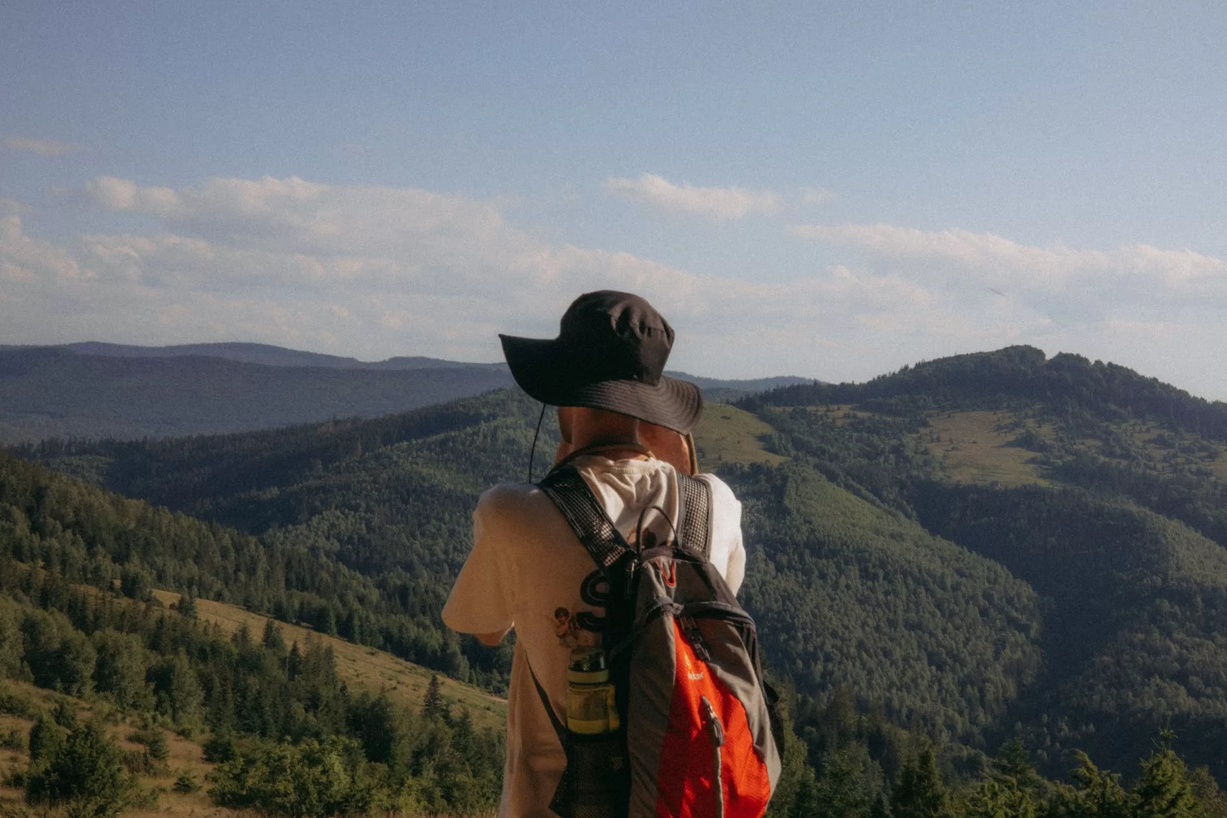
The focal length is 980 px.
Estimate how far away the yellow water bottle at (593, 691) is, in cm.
289.3
